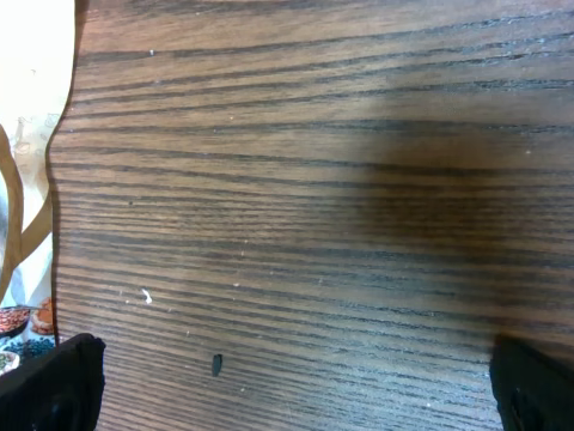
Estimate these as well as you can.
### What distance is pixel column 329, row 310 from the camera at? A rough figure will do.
11 centimeters

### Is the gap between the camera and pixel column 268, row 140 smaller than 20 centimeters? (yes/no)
yes

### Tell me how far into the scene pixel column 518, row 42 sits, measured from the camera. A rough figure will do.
8 centimeters

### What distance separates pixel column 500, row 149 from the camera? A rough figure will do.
9 centimeters

